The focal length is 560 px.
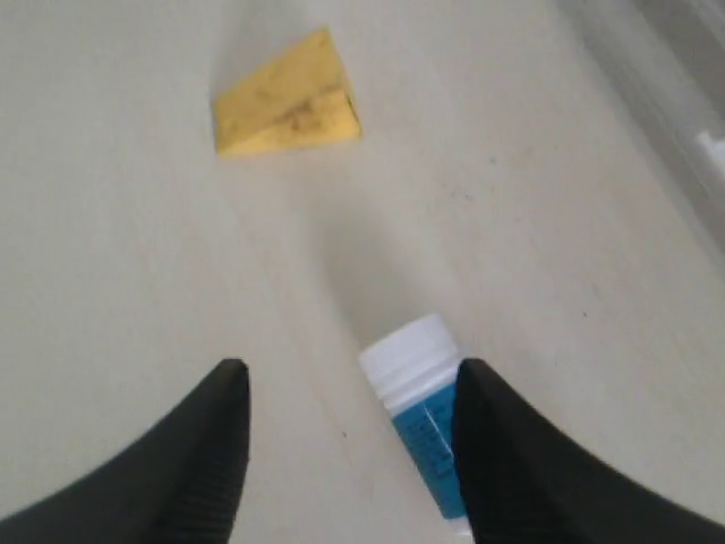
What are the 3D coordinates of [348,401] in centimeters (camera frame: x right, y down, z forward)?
(-0.5, 6.1, 22.3)

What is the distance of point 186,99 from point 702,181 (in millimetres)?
273

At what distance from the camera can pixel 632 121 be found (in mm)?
314

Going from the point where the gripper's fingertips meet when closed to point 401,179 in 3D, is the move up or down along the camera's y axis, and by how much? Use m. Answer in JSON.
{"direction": "up", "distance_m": 0.066}

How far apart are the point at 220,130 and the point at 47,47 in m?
0.096

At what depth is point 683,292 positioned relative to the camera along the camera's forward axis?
0.888ft

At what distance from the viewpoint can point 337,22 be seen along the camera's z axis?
313 mm

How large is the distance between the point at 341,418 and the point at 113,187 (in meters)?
0.140

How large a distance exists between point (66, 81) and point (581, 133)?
0.263 m

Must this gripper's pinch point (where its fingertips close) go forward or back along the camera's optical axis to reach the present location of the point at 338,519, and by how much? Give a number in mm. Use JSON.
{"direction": "forward", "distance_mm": 84}

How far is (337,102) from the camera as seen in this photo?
0.827 feet

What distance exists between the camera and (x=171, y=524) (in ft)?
0.223

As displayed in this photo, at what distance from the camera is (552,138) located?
300 mm

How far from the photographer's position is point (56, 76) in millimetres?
267

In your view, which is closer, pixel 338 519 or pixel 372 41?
pixel 338 519

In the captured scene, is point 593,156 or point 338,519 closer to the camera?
point 338,519

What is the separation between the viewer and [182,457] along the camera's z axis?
7.8 cm

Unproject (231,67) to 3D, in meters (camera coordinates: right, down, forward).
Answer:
(-0.066, -0.093, 0.287)

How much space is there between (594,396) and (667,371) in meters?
0.040

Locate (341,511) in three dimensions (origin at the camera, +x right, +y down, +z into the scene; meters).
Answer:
(-0.007, 0.096, 0.206)

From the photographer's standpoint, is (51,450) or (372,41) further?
(372,41)

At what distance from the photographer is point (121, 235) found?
0.238 meters

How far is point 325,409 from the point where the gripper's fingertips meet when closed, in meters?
0.105

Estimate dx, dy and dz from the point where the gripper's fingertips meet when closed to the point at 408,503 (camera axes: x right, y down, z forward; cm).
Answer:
(1.8, 6.3, 9.0)

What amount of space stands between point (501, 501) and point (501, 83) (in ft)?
0.863
